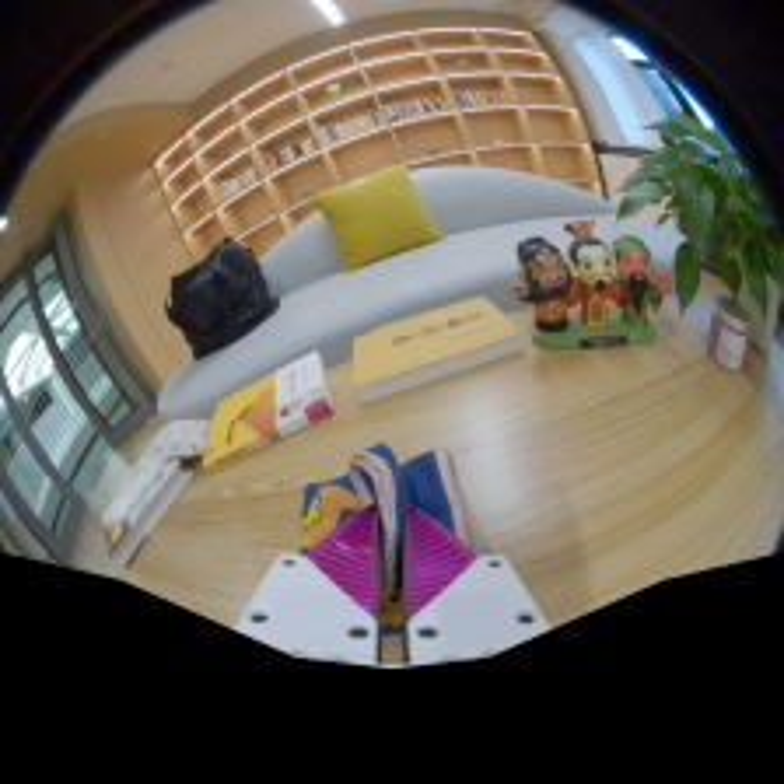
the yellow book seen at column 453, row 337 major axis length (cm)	20.5
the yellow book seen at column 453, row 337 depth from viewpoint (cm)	36.2
